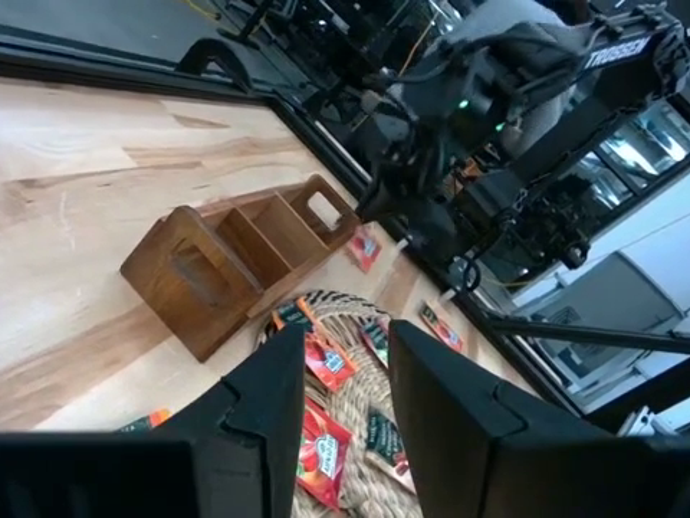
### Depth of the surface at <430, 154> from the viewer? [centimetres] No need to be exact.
Roughly 47 cm from the viewpoint.

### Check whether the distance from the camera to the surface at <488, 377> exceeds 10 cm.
no

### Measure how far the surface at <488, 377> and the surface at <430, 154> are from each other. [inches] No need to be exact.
17 in or so.

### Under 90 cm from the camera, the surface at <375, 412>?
yes

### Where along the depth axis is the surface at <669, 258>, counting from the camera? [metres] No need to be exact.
The surface at <669, 258> sits about 2.95 m away.

